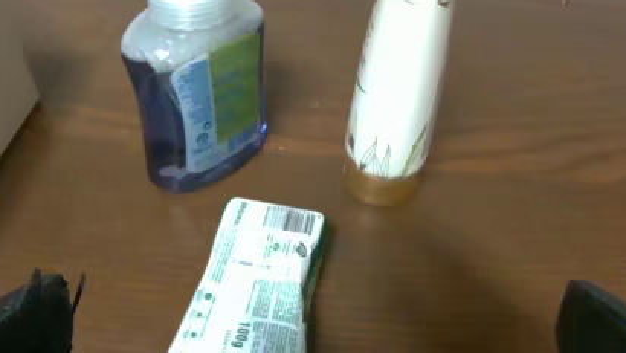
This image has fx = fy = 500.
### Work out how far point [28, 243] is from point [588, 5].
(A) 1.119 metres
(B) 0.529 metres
(B)

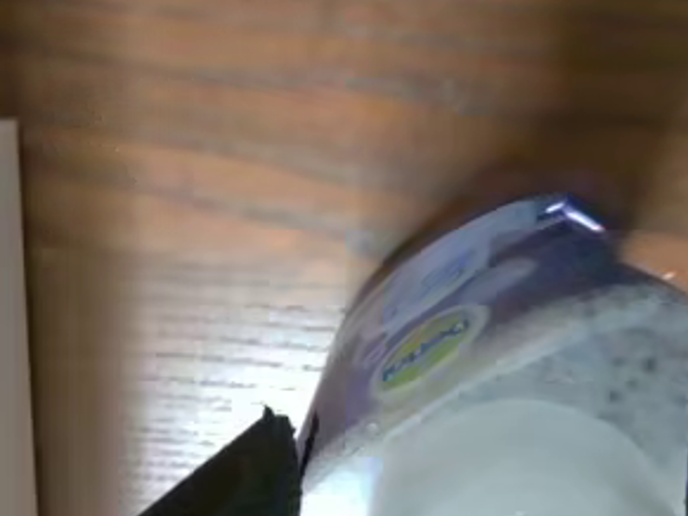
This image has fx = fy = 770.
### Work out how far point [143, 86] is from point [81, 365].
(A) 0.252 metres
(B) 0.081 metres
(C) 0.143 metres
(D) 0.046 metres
(B)

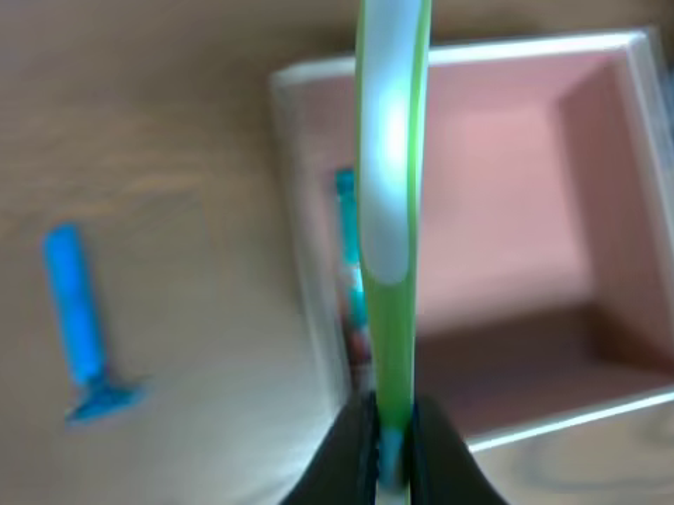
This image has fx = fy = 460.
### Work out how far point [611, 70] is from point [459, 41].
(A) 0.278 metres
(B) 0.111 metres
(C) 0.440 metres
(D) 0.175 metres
(B)

